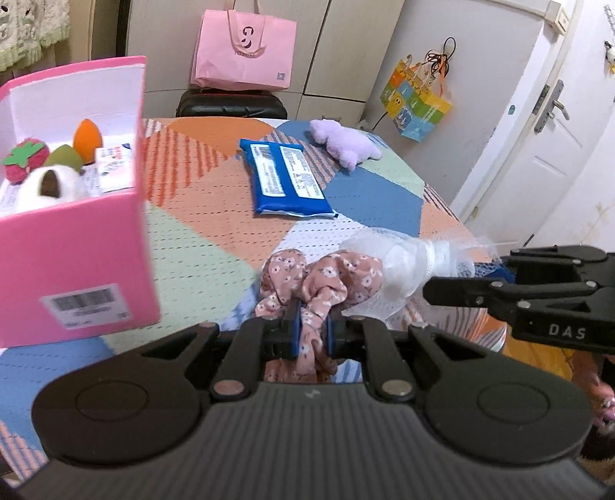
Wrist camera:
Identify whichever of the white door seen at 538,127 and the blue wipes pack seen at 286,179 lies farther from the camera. the white door
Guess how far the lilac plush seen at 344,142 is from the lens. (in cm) ~37.7 centimeters
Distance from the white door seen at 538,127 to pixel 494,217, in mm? ~444 millimeters
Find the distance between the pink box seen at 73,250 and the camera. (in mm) ~94 millimeters
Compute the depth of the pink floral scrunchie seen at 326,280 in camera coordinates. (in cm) ~14.9 centimeters
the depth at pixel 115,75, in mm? ~243 millimeters
